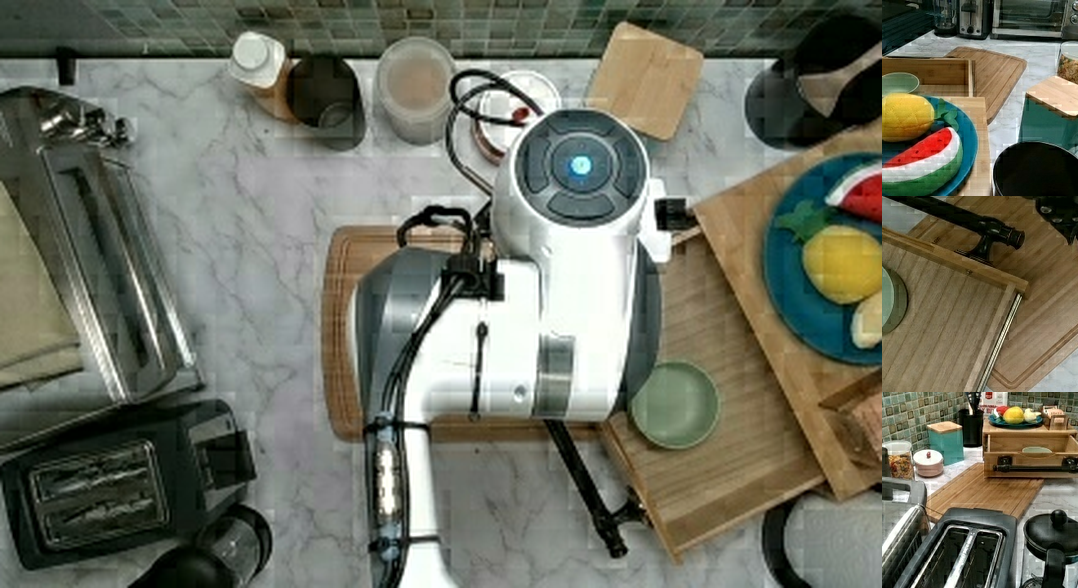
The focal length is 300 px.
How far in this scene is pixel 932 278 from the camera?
1.460 ft

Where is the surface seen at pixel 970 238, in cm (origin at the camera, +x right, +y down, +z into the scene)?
(-1.4, -8.3, 46.1)

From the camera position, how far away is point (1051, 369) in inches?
16.37

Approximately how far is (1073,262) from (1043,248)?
4.9 cm

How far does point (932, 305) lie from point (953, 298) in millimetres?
31

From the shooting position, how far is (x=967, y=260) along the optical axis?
351mm

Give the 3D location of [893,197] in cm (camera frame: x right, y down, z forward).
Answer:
(-11.0, -12.4, 41.0)

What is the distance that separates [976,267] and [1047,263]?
0.13m

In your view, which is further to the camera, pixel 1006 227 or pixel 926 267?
pixel 926 267

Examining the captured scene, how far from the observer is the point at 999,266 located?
0.45m

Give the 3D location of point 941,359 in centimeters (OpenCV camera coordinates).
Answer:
(-5.3, 9.1, 43.0)

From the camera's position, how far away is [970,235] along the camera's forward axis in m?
0.46

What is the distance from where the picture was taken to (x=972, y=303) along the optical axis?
0.43 metres

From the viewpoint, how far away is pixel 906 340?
17.45 inches

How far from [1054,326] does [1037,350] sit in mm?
42

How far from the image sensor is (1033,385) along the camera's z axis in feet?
1.37

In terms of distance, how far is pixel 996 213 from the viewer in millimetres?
458

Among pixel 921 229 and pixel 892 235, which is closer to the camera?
pixel 892 235

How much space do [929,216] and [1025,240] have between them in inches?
5.96

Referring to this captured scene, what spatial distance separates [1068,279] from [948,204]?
193 millimetres
